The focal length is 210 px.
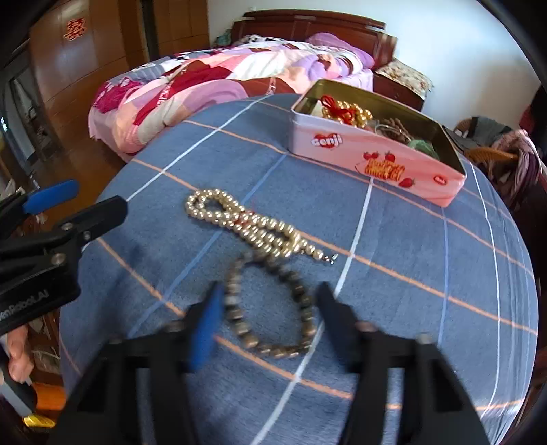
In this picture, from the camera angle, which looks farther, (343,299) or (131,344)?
(343,299)

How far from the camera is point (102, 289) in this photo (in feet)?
0.359

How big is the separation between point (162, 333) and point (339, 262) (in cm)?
11.4

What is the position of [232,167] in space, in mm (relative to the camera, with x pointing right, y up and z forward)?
(-33, 62, 189)

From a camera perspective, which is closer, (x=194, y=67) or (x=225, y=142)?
(x=225, y=142)

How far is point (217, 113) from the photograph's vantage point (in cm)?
24.9

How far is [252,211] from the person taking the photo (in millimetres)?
160

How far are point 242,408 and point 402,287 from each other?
0.127 m

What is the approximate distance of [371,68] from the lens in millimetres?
1306

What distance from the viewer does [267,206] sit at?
0.537 feet

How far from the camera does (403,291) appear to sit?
0.396ft

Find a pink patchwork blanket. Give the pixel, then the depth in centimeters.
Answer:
(219,82), 48.0 centimeters

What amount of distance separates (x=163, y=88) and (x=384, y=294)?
0.934 meters

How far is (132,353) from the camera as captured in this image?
0.057m

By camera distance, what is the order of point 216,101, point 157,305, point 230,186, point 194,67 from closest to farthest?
1. point 157,305
2. point 230,186
3. point 216,101
4. point 194,67

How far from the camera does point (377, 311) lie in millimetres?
114

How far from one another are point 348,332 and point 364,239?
0.090m

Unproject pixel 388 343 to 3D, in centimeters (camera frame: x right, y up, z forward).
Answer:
(4.7, -4.2, 6.3)
